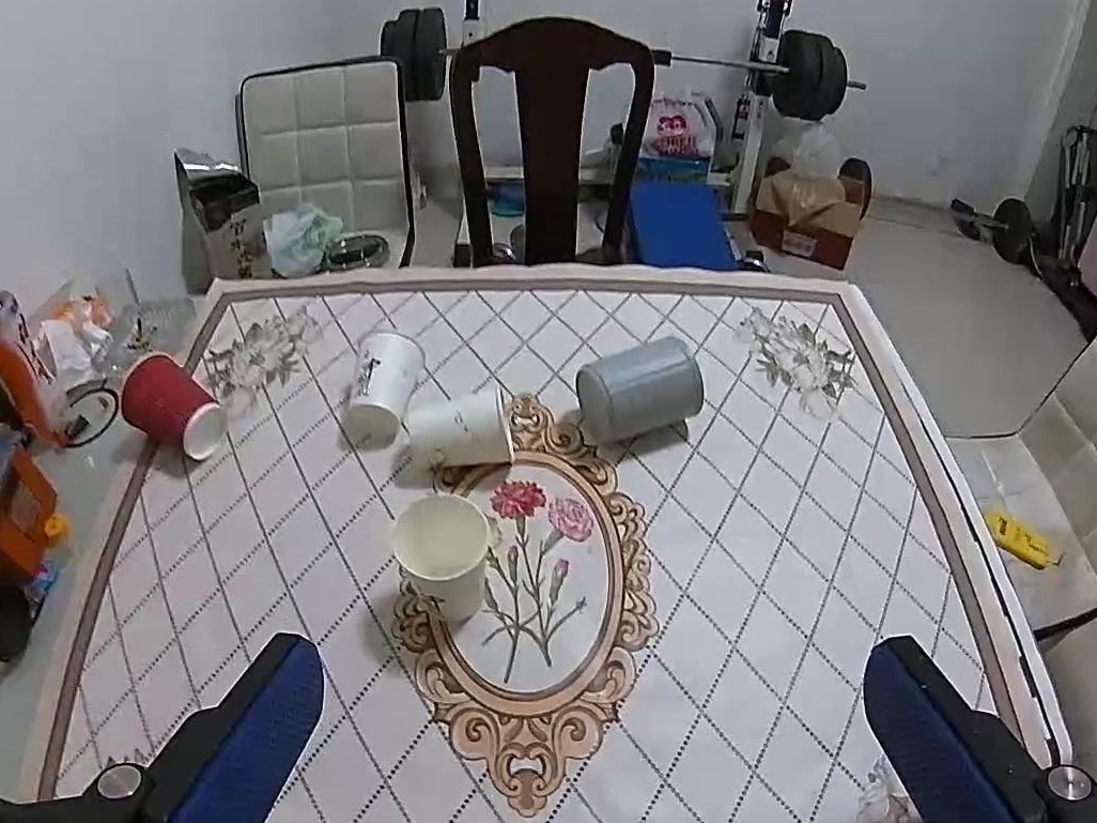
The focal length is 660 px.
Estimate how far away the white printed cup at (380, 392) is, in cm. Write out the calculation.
Actual size ≈ 12.3 cm
Edges: (363, 451), (397, 334)
Size in the image = √((397 - 363)² + (451 - 334)²) = 122 px
Distance = focal length · actual size / size in the image = 660 · 12.3 / 122 = 66.5 cm
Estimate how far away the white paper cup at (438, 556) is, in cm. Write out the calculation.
Actual size ≈ 7.9 cm
Edges: (434, 599), (445, 495)
Size in the image = √((445 - 434)² + (599 - 495)²) = 105 px
Distance = focal length · actual size / size in the image = 660 · 7.9 / 105 = 49.7 cm
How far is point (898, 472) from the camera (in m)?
0.653
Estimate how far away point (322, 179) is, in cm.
139.8
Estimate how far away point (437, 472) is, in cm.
61.8
